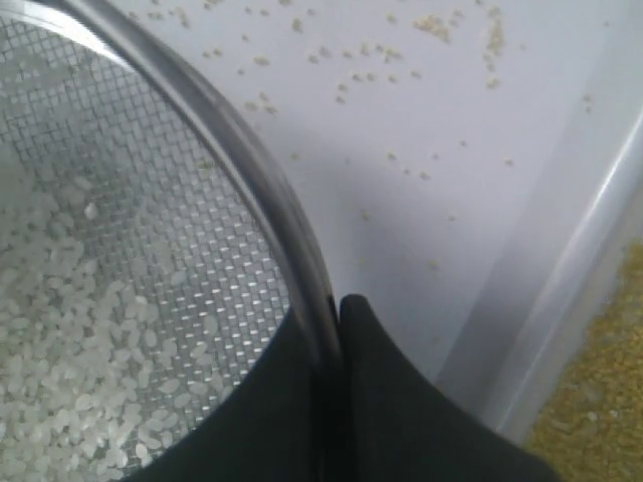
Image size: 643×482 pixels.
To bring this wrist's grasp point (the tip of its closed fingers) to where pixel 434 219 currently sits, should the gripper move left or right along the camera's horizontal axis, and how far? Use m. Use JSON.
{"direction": "right", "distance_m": 0.032}

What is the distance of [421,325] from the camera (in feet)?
0.46

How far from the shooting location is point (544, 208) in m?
0.13

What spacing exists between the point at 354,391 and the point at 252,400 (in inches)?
0.64

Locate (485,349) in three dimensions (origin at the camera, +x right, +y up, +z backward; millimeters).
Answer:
(45, -36, -136)

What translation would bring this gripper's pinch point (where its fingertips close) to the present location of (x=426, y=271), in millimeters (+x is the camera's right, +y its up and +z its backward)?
(30, 17, -18)

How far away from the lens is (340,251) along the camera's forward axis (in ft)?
0.46

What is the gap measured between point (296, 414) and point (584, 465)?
0.10 metres

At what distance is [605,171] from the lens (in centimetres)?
12.8

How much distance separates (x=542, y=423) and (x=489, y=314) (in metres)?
0.03

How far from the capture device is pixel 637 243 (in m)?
0.13

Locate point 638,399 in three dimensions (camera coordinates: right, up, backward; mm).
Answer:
(85, -48, -132)

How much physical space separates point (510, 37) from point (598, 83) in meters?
0.03

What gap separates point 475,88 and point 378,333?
0.08m

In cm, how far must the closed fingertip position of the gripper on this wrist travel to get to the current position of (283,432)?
5.1

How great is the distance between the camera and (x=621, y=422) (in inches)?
5.26

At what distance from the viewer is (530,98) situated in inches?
5.21

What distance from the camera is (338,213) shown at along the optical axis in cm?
14.0

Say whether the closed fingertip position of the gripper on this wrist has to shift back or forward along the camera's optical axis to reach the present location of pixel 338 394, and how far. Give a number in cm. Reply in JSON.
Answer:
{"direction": "back", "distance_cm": 3.6}

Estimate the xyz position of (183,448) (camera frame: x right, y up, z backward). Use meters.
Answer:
(-0.017, -0.029, -0.064)

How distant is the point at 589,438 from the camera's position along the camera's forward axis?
5.32 inches
